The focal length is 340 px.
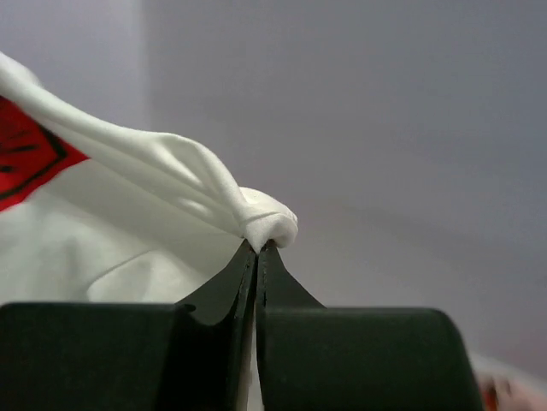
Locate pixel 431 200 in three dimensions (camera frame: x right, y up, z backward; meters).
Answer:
(0.304, 0.019, -0.644)

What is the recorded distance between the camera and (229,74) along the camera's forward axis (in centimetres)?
79.1

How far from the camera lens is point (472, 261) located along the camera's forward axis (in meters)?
0.643

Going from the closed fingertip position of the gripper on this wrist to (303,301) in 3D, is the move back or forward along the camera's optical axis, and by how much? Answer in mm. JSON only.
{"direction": "back", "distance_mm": 69}

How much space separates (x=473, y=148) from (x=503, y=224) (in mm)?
148

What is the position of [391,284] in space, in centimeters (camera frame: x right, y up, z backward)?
(26.5, -16.7, -75.3)

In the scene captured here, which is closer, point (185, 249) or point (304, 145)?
point (185, 249)

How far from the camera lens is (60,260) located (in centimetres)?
19.8

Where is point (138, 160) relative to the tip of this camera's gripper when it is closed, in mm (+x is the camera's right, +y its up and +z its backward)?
(-64, 43, -25)

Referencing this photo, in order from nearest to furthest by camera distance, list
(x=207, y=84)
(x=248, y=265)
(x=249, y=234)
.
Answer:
(x=248, y=265) < (x=249, y=234) < (x=207, y=84)

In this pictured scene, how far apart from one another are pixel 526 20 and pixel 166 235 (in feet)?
1.937

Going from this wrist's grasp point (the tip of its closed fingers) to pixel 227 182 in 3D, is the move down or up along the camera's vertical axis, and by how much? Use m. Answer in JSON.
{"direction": "up", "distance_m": 0.029}

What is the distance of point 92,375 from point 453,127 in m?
0.661

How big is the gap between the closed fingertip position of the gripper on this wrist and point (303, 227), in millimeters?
681

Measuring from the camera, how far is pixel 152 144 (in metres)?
0.169

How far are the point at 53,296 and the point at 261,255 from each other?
15.3cm

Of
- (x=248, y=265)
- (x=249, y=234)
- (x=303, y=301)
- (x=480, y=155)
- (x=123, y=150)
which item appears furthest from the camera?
(x=480, y=155)

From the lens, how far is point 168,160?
16.7 centimetres

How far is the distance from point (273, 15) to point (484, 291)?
0.695 m

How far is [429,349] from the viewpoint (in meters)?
0.031

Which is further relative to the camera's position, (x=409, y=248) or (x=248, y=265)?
(x=409, y=248)

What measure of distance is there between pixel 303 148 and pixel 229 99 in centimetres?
22.8

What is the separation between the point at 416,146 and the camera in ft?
2.048

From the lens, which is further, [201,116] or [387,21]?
[201,116]

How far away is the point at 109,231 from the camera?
0.198 meters

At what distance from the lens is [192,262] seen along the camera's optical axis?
18.9 centimetres

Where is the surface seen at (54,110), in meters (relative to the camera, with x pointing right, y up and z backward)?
(-0.112, 0.051, -0.169)
